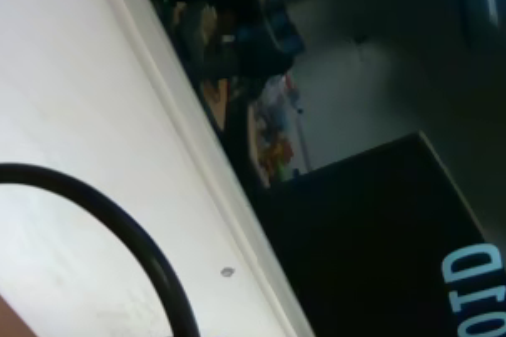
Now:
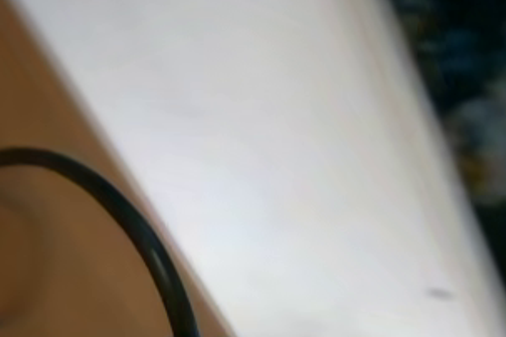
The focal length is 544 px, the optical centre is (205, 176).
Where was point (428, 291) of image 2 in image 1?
[217, 271]
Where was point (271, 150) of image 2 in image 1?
[55, 148]
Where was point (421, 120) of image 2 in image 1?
[194, 112]
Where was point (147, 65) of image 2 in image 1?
out of view
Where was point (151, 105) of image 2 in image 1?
out of view
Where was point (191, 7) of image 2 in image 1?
out of view
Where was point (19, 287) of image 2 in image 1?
out of view
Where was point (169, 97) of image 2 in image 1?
out of view
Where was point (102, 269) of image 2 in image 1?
out of view
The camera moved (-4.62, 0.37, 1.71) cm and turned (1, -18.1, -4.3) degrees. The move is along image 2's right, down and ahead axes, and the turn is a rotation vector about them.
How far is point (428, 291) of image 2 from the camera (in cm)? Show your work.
Match in image 1: (217, 271)
Lens distortion: small
With the camera's turn undone = (217, 271) rotated by (-1, 18.1, 4.3) degrees = (388, 294)
Shift in x = 388 − 428 = -40 px
Pixels from centre = 388 − 205 = 183 px
Depth = (focal length × move right − pixels from centre × move ahead) / shift = (544 × (-4.62) − 183 × 1.71) / (-40) = (-2513.28 − 312.93) / (-40) = -2826.21 / (-40) = 70.7 cm
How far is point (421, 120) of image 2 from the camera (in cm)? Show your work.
Match in image 1: (194, 112)
Lens distortion: small
With the camera's turn undone = (194, 112) rotated by (-1, 18.1, 4.3) degrees = (375, 125)
Shift in x = 375 − 421 = -46 px
Pixels from centre = 375 − 205 = 170 px
Depth = (focal length × move right − pixels from centre × move ahead) / shift = (544 × (-4.62) − 170 × 1.71) / (-46) = (-2513.28 − 290.7) / (-46) = -2803.98 / (-46) = 61.0 cm
